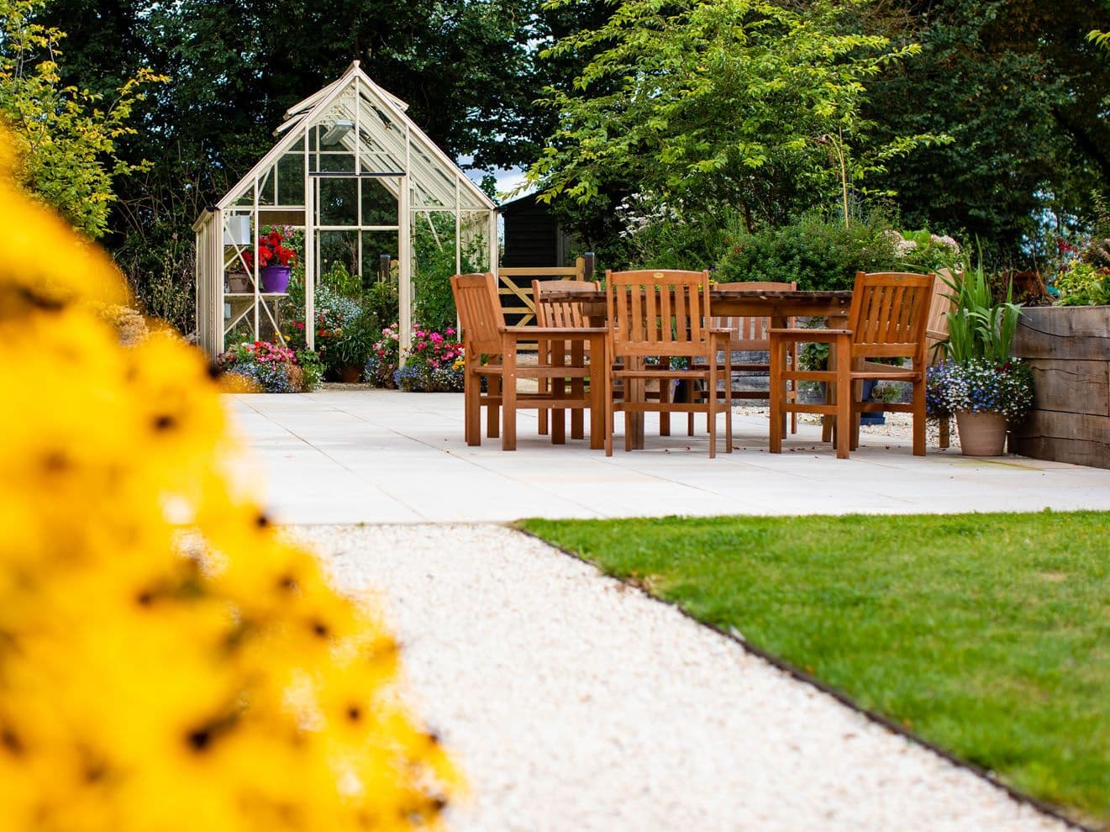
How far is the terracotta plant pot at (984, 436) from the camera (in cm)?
875.8
